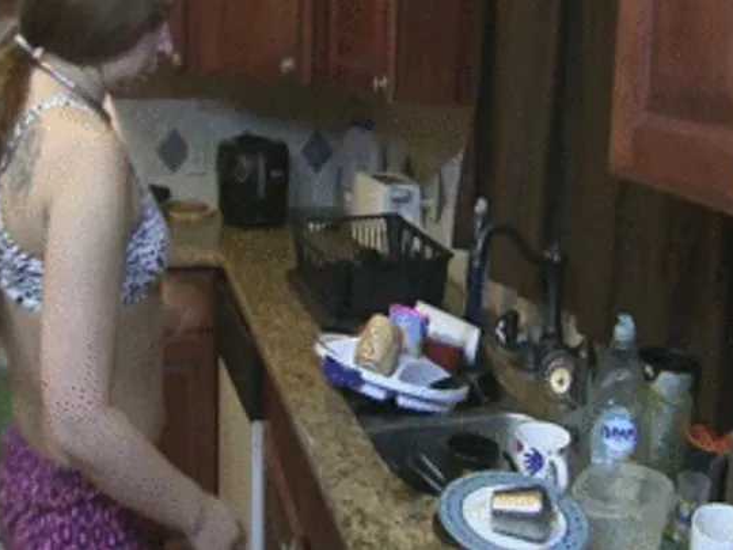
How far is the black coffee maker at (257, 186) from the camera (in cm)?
304.7
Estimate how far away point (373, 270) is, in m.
2.186
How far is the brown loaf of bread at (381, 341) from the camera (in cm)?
176.2
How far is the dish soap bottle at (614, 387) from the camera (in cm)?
150.7
